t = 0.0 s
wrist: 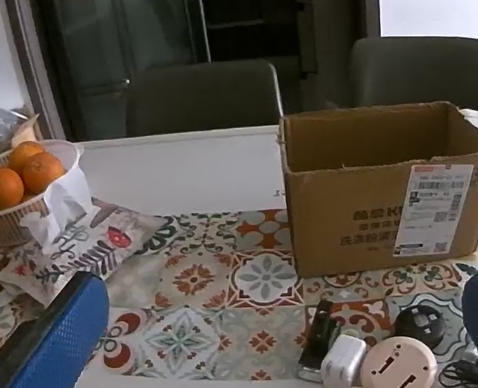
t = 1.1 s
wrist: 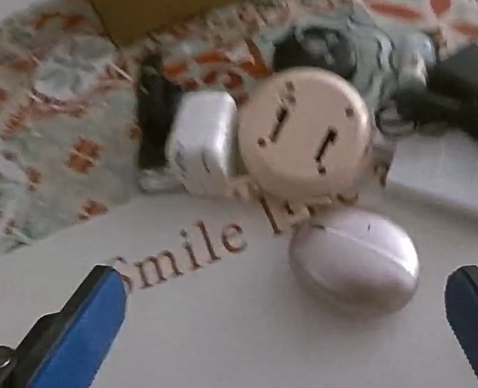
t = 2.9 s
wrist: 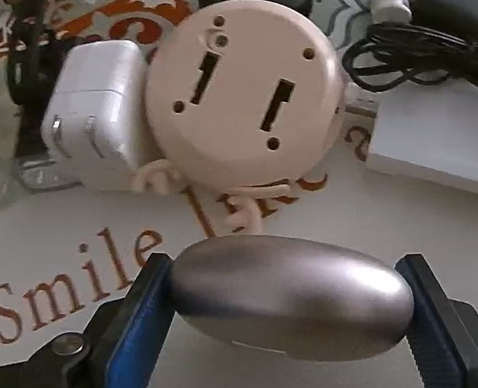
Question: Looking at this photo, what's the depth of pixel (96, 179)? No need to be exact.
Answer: I'd estimate 153 mm.

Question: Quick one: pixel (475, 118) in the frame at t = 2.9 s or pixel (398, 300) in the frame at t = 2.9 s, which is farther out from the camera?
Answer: Pixel (475, 118) in the frame at t = 2.9 s is farther.

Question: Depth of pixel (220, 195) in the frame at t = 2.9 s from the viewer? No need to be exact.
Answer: The depth is 163 mm.

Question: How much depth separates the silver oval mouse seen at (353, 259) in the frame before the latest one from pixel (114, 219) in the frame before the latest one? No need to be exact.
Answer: Depth difference is 66 mm.

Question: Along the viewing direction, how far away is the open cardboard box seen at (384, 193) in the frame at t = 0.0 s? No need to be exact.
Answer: Around 432 mm.

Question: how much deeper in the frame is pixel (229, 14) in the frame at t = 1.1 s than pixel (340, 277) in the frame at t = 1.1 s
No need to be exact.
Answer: Something like 138 mm.

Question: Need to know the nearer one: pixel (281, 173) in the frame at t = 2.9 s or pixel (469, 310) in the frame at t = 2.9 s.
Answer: Pretty sure it's pixel (469, 310) in the frame at t = 2.9 s.

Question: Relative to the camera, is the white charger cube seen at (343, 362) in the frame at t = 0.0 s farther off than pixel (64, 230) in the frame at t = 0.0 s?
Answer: No

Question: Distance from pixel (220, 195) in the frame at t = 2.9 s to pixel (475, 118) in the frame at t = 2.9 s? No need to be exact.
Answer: Around 102 mm.

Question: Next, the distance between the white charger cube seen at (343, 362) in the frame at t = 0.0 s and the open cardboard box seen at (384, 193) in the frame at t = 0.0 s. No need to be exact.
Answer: The distance is about 181 mm.

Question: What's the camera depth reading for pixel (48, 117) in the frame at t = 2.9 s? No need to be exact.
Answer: The depth is 133 mm.

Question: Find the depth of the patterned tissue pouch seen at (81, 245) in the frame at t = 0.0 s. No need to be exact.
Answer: Its depth is about 536 mm.

